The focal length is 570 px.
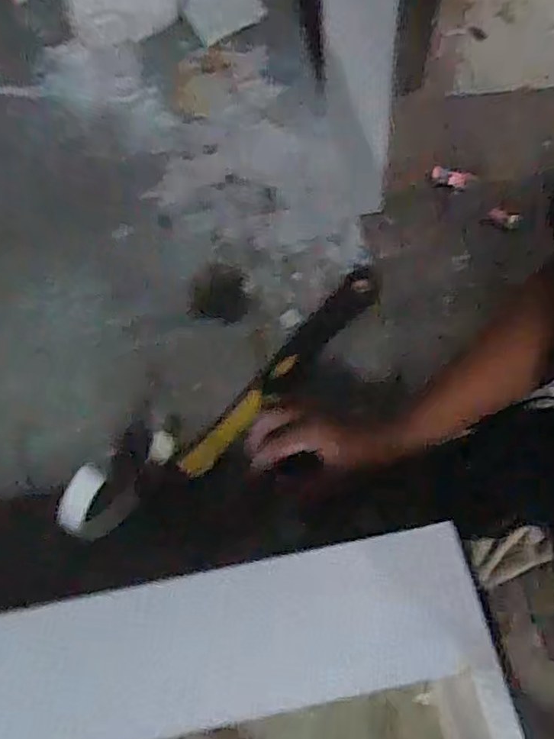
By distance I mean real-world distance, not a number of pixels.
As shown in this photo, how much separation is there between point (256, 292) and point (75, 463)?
260 mm

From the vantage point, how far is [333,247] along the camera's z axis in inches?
25.58

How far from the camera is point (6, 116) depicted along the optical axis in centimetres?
77.2

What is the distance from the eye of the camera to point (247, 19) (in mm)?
868

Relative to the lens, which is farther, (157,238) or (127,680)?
(157,238)

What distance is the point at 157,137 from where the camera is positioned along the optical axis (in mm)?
733

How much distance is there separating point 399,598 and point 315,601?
0.180 feet

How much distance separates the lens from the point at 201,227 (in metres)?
0.662

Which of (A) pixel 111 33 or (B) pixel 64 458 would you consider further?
(A) pixel 111 33

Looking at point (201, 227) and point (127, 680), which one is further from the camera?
point (201, 227)

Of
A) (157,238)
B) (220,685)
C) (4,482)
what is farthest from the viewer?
(157,238)

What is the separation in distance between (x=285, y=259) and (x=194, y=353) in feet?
0.500

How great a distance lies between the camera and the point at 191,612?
14.18 inches

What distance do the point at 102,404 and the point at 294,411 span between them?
208 millimetres

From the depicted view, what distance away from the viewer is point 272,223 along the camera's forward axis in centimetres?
66.8

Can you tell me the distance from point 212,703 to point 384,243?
47.4 cm

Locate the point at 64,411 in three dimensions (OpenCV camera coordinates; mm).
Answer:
(-216, 44, 567)

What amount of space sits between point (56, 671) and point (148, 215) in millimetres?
490

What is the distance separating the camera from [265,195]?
69.6 cm

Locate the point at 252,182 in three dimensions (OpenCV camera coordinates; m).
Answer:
(-0.032, -0.229, 0.713)

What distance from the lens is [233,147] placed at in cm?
72.8

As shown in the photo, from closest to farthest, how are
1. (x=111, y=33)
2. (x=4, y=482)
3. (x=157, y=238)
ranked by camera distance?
1. (x=4, y=482)
2. (x=157, y=238)
3. (x=111, y=33)

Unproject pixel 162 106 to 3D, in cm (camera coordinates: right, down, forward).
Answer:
(-15.2, -33.9, 75.3)
